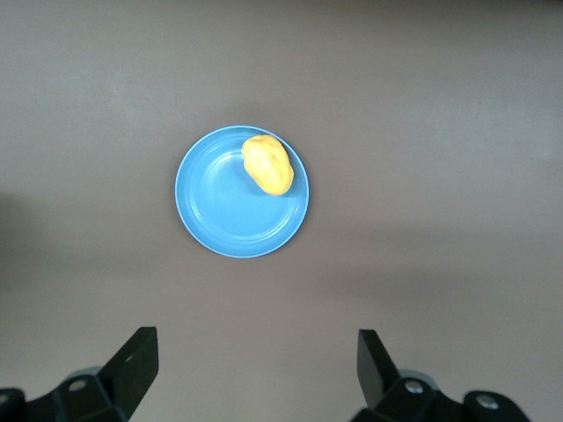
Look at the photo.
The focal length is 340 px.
Tell me whether the light-blue plate at <241, 221> is left or right of the end effector.

left

Find how much the light-blue plate at <241, 221> is above or below the end effector axis, per the wrist camera. (Unit: millimeters) Count down as positive.

-2

remaining gripper advance to the light-blue plate at <241, 221>, in millimeters?

370

